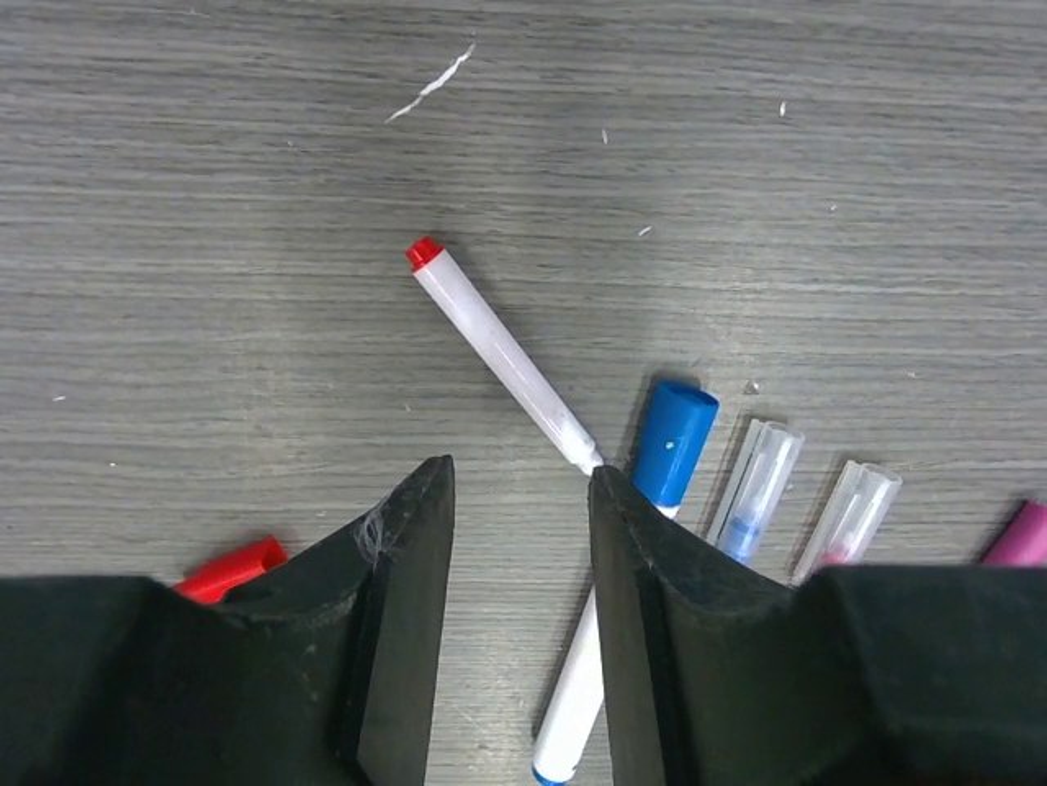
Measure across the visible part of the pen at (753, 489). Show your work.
Physical size ≈ 1.4 cm
Endpoints: (730, 480), (778, 500)
Size in the image = √((778 - 730)² + (500 - 480)²) = 52 px
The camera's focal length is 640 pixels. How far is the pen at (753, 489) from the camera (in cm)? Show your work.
Depth = focal length × physical size / size in the image = 640 × 1.4 / 52 = 17.2 cm
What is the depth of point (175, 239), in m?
0.16
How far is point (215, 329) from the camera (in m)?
0.16
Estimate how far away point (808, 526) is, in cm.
19.5
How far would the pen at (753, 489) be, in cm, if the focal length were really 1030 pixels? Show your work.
Depth = focal length × physical size / size in the image = 1030 × 1.4 / 52 = 27.7 cm
